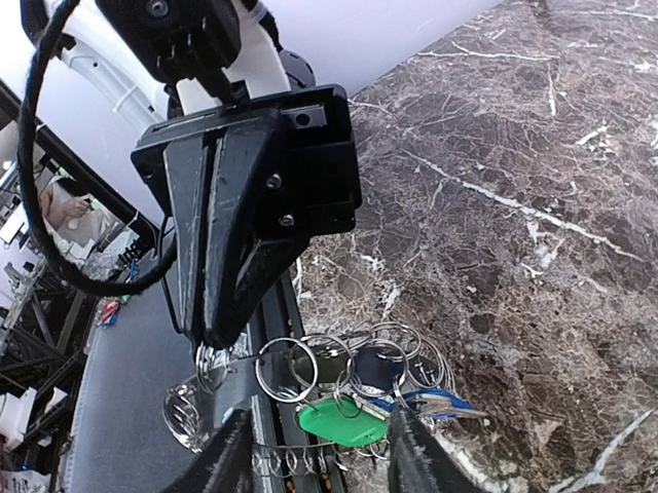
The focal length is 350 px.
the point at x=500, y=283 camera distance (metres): 0.22
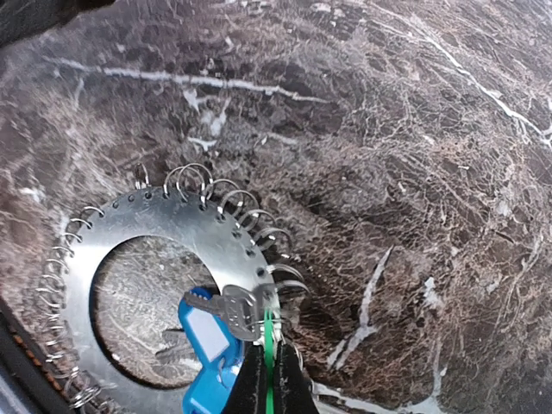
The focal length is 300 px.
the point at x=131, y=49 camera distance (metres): 0.20
